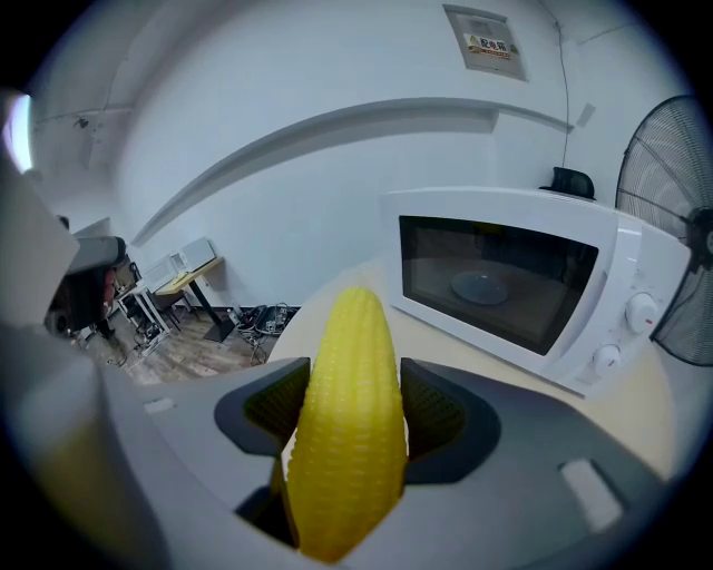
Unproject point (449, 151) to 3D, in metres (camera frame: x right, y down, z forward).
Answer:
(0.561, -0.774, 0.803)

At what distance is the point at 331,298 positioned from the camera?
47.3cm

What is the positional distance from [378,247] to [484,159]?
36.75 inches

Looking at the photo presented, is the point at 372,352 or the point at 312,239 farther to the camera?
the point at 312,239

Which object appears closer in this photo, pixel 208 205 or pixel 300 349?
pixel 300 349

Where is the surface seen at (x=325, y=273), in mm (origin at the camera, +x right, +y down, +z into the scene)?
(-260, -45, 1364)

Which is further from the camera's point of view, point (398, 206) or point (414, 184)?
point (414, 184)

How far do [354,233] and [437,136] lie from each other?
0.828 m

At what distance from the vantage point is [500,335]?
20.3 centimetres

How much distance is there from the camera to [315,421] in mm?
62

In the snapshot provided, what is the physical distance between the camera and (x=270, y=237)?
126.4 centimetres

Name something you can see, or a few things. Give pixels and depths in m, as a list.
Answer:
- yellow corn cob [348,423]: 0.059 m

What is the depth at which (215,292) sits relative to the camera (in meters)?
1.729

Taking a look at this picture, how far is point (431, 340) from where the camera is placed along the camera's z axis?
0.295 m

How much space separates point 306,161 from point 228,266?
130.0cm

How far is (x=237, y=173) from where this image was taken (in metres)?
1.015

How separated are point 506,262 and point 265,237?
58.56 inches

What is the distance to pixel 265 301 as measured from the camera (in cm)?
164.6
